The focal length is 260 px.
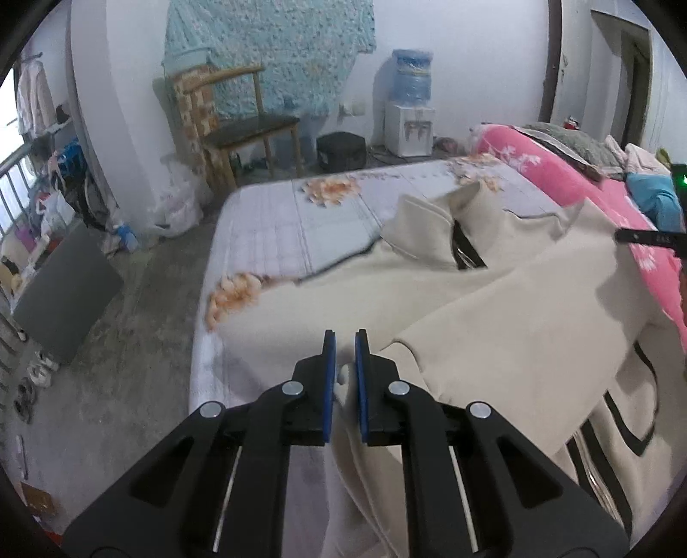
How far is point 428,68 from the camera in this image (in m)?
1.20

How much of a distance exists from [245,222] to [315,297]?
7.75 inches

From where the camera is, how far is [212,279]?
29.3 centimetres

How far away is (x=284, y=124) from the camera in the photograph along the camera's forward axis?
99.7 centimetres

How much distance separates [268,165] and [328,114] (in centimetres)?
53.0

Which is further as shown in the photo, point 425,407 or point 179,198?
point 179,198

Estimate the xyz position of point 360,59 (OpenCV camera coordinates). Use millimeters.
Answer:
(99, -1364, 1270)

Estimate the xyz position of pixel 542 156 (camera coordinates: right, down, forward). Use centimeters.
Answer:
(46.3, -27.6, 44.6)

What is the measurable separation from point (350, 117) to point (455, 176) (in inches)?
56.16

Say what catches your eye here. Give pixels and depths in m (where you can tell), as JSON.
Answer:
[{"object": "black bin", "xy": [341, 150], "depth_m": 1.299}, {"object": "wooden chair", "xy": [241, 125], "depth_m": 1.075}, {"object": "water dispenser", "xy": [410, 116]}, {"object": "floral grey sheet", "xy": [275, 241], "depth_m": 0.329}, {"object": "large cream zip-up jacket", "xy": [507, 301], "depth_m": 0.154}]

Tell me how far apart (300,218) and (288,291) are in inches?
5.96

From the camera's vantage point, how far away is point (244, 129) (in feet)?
3.28

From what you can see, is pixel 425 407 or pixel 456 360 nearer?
pixel 425 407

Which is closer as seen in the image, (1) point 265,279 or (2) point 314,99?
(1) point 265,279

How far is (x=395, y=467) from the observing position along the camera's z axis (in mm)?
89

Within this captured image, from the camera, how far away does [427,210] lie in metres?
0.27

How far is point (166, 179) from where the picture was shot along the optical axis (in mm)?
1224

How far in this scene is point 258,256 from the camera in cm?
30.9
